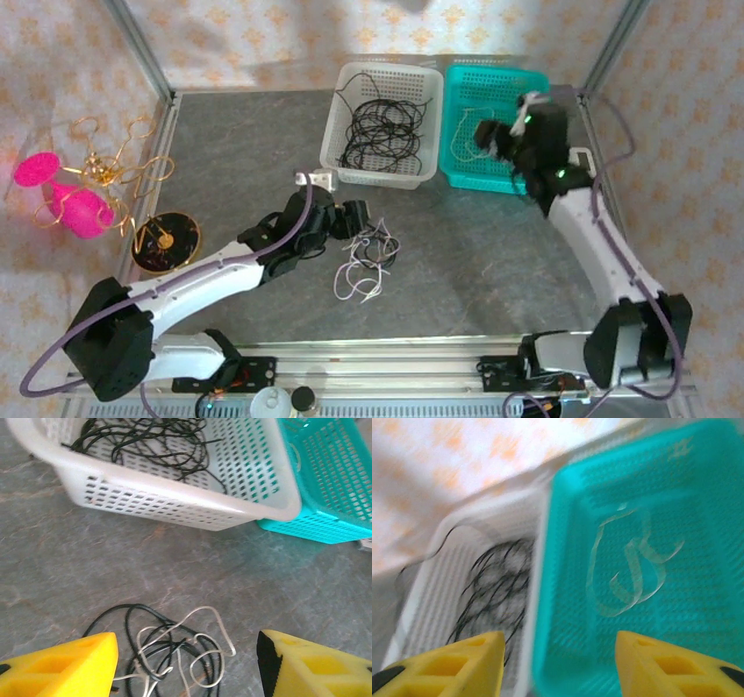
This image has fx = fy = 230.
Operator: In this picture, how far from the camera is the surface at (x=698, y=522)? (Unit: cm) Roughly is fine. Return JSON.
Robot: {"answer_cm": 35}
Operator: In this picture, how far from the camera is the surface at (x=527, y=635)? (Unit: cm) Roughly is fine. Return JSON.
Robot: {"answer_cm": 27}
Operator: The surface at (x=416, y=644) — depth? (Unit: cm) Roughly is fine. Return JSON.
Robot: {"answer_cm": 39}
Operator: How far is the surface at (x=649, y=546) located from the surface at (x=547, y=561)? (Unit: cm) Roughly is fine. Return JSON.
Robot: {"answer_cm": 17}
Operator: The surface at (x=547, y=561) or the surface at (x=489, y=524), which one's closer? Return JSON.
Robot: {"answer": "surface at (x=547, y=561)"}
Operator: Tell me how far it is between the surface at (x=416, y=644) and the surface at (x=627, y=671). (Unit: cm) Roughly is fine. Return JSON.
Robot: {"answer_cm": 43}
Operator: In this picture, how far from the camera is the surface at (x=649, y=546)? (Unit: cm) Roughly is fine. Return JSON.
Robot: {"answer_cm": 37}
